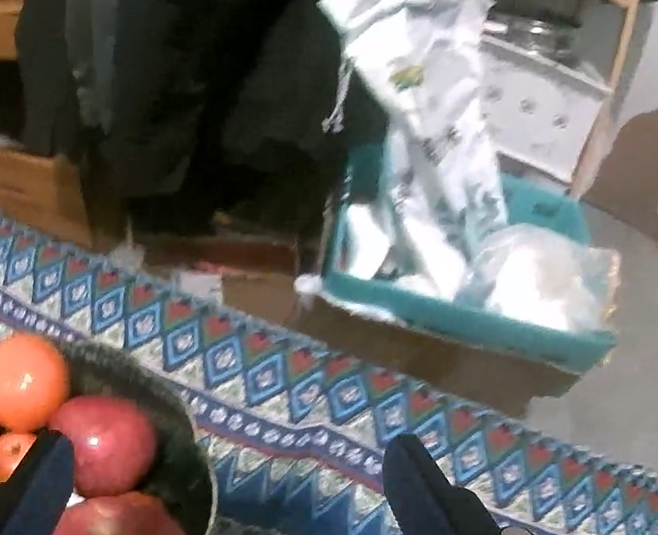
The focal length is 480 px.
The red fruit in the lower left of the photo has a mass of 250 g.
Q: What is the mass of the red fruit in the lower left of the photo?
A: The red fruit has a mass of 250 g.
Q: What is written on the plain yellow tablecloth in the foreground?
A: The cloth in the foreground is not plain yellow; it is mainly blue and white with a geometric pattern.
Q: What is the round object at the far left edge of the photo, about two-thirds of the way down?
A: An orange fruit.
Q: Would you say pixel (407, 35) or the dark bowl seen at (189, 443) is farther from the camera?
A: pixel (407, 35)
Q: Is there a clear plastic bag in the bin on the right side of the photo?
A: Yes, there is.
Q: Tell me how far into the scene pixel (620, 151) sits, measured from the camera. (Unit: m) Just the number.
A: 1.355
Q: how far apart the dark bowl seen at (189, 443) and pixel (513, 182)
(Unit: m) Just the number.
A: 0.575
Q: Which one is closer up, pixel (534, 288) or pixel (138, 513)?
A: pixel (138, 513)
